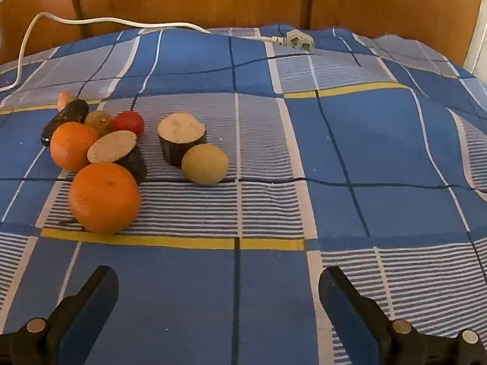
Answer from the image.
If a tool sweeps the plug leftward in the camera image, does the plug get closer to the tan round fruit seen at x=205, y=163?
a: no b: yes
Answer: b
For a viewer looking at a mirror reflection of this photo, which item sits on the left-hand side, the plug or the tan round fruit seen at x=205, y=163?
a: the tan round fruit b: the plug
Answer: b
If the robot must leave behind whichever item appears nearer the bottom of the photo, which of the plug or the red fruit seen at x=128, y=122 does it take?
a: the red fruit b: the plug
Answer: b
Going from the bottom of the image toward the top, which do you get to later: the red fruit seen at x=128, y=122 or the plug?
a: the red fruit b: the plug
Answer: b
